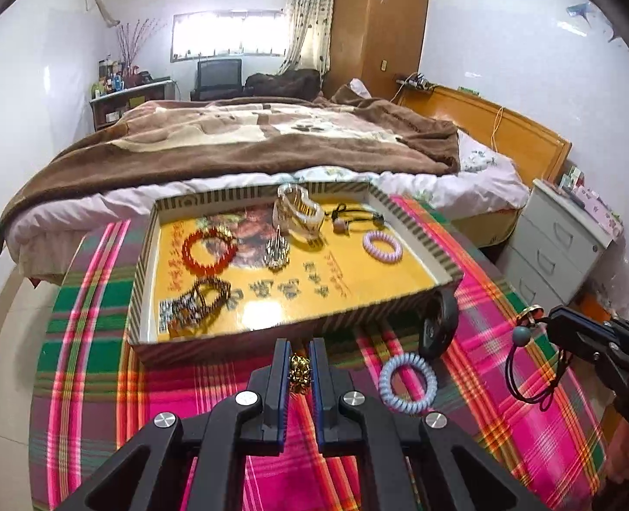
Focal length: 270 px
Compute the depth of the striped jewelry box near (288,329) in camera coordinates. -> Depth: 19.4 cm.
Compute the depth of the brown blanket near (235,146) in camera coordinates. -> Depth: 73.7 cm.
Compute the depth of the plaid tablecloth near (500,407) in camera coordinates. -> Depth: 17.4 cm.
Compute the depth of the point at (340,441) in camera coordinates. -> Depth: 6.3 cm.
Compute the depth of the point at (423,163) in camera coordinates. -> Depth: 88.4 cm.
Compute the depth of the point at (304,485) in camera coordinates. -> Depth: 12.5 cm.
